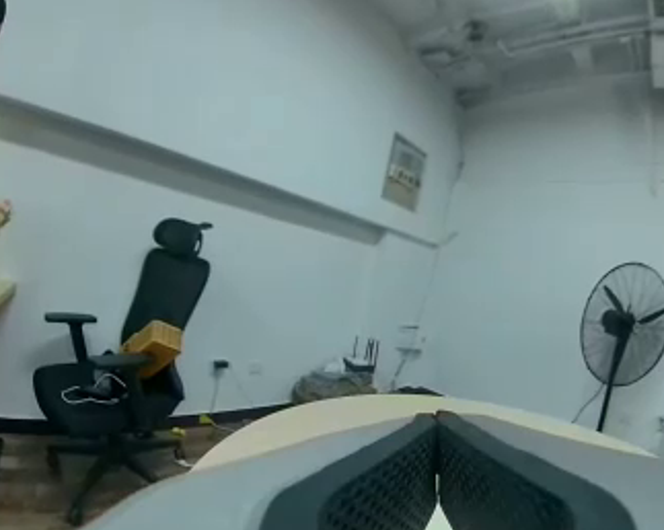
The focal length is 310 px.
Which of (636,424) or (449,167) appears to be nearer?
(636,424)

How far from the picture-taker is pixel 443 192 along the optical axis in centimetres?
266.3

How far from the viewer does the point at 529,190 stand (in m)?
2.13

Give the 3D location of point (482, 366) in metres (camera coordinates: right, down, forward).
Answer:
(1.165, 0.837, 2.215)

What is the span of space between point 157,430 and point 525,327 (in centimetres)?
246.8

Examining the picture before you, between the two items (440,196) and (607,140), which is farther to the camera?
(440,196)

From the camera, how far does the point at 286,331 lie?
205.0cm

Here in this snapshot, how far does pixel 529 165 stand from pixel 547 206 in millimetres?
419

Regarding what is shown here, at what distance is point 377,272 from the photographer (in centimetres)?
239.5

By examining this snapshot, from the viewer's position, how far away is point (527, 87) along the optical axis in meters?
2.17

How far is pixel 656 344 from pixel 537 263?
1037 millimetres

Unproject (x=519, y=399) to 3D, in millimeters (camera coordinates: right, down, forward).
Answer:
(1353, 1047, 1939)

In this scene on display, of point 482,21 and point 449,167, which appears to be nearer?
point 482,21

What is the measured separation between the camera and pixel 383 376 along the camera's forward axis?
2.51 m

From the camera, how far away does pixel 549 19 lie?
4.922ft

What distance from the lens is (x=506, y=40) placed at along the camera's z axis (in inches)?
71.02

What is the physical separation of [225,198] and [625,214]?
2617mm

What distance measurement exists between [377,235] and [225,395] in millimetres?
1532

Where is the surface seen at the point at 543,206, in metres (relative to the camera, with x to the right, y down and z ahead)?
(1.625, -0.472, 2.020)

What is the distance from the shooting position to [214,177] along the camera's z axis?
1.67 m

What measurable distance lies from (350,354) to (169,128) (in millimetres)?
1888
